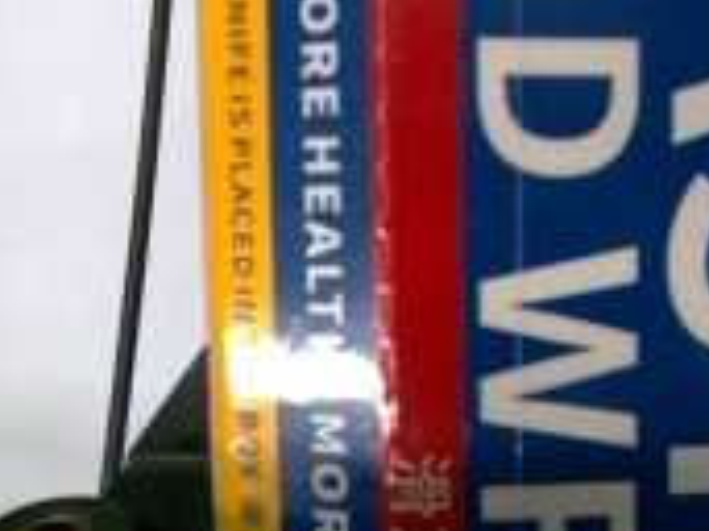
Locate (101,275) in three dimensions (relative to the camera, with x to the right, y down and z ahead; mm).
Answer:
(-94, 4, 355)

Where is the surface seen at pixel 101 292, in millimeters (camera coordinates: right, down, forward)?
(-94, 10, 354)

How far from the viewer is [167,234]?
1.125ft

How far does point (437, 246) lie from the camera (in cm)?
6.6

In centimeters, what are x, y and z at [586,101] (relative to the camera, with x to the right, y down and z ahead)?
(1.7, -1.2, 6.3)

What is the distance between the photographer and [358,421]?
0.222ft

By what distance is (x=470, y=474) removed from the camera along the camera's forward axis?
0.219 feet

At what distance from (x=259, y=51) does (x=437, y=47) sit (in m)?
0.013

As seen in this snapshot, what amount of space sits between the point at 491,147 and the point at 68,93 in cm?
34.1

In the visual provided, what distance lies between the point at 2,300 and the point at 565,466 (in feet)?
1.146

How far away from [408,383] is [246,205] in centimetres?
1.8

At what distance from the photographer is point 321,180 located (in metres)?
0.067

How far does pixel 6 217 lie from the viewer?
385mm

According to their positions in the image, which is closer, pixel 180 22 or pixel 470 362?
pixel 470 362

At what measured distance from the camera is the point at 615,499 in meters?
0.066

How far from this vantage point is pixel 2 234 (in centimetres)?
38.5

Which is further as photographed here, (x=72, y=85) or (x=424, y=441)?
(x=72, y=85)

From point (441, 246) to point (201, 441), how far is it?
3.0 centimetres

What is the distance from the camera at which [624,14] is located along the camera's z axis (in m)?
0.063
